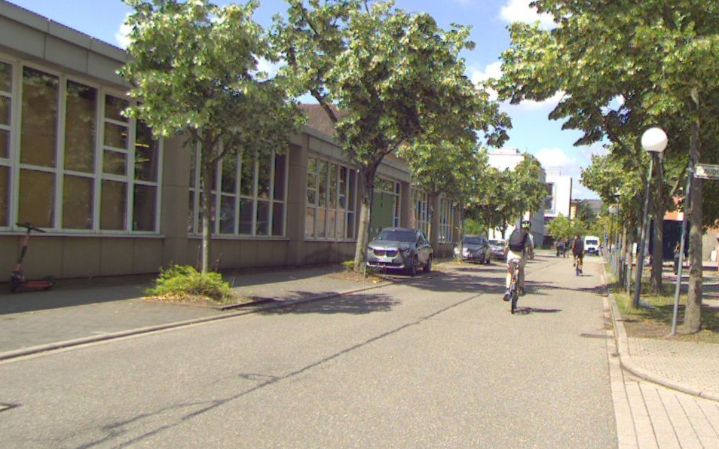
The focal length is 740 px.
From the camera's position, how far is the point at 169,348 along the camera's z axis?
8.00 metres

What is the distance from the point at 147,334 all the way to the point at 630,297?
1092 centimetres

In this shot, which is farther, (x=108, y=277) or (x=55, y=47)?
(x=108, y=277)

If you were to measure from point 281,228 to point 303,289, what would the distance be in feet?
31.7

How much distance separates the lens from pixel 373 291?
16.3 meters

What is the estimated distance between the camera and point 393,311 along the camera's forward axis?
12260 millimetres

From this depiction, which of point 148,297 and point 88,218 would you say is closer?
point 148,297

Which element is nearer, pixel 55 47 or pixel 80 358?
pixel 80 358

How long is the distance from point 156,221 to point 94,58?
4.49 metres

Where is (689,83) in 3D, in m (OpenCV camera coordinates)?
(5.36, -2.20, 11.82)

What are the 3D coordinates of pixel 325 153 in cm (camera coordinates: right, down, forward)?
(-130, -272, 2991)

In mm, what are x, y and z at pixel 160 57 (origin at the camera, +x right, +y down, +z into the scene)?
(-3396, -2740, 13058)

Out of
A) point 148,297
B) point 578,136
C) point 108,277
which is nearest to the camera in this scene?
point 148,297

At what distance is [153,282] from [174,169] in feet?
17.4

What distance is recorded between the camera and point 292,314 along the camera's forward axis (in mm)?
11527

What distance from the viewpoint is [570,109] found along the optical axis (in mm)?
23604

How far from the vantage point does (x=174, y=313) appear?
1129cm

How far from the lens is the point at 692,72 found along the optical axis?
9.81m

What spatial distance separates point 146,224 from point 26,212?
11.5ft

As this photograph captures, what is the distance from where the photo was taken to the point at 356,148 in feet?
65.1

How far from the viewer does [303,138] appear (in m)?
26.4

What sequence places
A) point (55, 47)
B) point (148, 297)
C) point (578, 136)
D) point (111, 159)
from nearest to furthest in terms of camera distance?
1. point (148, 297)
2. point (55, 47)
3. point (111, 159)
4. point (578, 136)

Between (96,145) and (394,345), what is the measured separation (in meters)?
10.2
